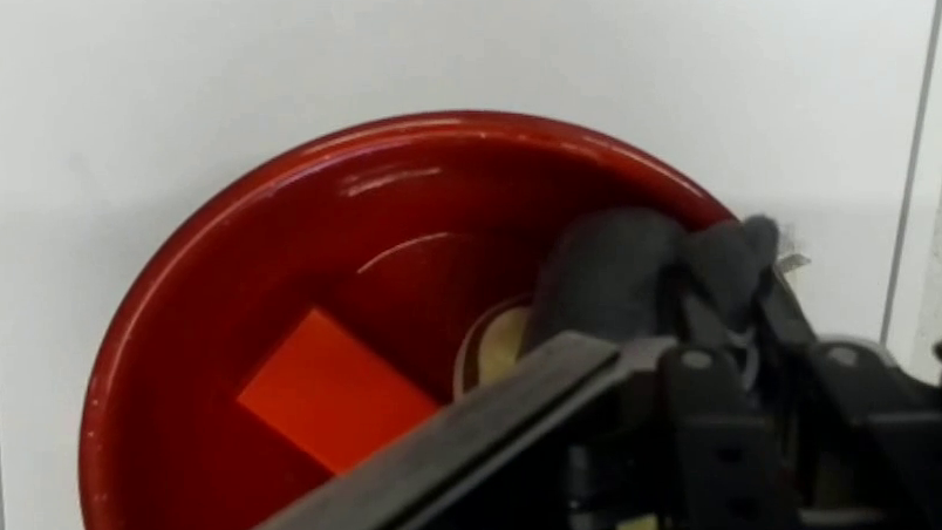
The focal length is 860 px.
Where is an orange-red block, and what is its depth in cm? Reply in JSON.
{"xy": [340, 389], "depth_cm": 21.3}
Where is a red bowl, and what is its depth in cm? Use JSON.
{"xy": [169, 375], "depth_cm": 19.8}
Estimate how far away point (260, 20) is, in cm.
21.1
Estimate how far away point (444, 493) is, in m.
0.098
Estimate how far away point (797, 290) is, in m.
0.243
